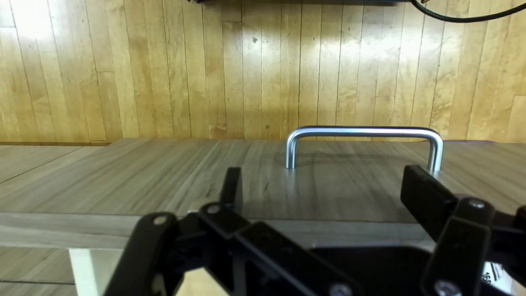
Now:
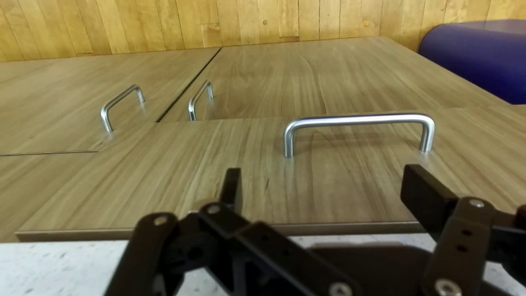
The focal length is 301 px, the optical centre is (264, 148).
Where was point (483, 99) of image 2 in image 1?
hidden
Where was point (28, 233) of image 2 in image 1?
out of view
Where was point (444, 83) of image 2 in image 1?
hidden
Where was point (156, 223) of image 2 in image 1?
on the gripper
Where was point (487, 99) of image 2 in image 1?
hidden
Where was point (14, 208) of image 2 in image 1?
out of view
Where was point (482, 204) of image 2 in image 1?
on the gripper
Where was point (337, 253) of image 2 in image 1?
on the gripper
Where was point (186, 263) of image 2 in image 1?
on the gripper
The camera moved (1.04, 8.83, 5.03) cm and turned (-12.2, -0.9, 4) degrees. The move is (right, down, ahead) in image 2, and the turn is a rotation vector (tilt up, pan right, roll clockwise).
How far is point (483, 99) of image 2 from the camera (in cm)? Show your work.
Same point in image 1: hidden, so can't triangulate
Depth by eye: about 38.4 cm
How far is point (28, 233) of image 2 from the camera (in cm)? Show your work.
Same point in image 1: out of view, so can't triangulate
Depth by eye: about 17.8 cm
